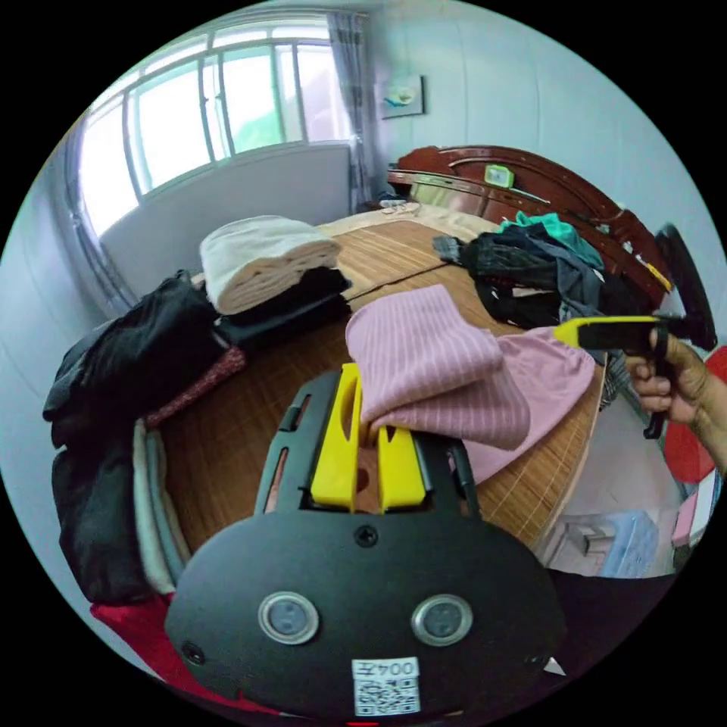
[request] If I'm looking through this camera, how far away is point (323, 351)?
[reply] 65.1 centimetres
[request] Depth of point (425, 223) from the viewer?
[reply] 144.0 centimetres
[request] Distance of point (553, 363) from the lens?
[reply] 56.1 centimetres
